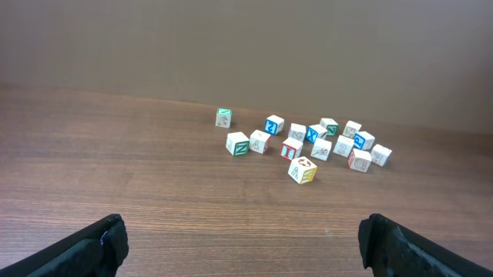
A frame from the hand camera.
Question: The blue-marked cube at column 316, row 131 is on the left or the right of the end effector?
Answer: right

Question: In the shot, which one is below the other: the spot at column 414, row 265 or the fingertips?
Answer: the spot at column 414, row 265

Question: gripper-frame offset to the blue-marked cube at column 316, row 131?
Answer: 14.1 cm to the right; 14.0 cm down; 39.5 cm forward

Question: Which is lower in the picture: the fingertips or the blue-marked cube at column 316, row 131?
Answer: the fingertips

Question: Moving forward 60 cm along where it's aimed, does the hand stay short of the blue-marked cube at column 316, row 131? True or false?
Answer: false

